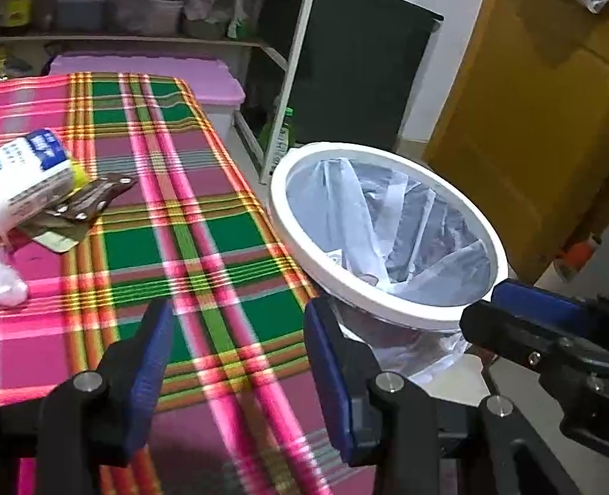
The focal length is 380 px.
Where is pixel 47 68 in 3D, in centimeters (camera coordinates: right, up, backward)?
(-77.2, 54.4, -88.1)

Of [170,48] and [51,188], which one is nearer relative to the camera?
[51,188]

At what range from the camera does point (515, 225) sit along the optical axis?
1.290 m

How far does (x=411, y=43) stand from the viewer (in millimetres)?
1310

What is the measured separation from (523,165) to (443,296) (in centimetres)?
111.1

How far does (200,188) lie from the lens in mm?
301

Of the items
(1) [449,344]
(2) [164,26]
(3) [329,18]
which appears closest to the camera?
(1) [449,344]

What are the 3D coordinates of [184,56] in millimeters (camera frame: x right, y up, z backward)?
(-366, 604, -1060)

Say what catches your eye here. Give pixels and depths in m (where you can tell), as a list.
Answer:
- dark flattened foil wrapper (86, 208): 0.228 m
- worktop (230, 230): 0.275 m
- clear plastic bag (391, 233)

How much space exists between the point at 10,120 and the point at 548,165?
4.735ft

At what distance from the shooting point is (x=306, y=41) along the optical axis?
120.0 centimetres

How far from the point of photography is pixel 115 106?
361mm

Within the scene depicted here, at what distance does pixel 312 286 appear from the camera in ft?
0.859

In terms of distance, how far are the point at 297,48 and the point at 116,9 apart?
1.899ft

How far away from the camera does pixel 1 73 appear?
83.7cm

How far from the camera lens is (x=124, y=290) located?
210mm

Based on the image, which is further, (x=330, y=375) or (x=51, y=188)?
(x=51, y=188)

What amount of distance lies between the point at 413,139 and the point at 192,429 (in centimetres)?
169.7
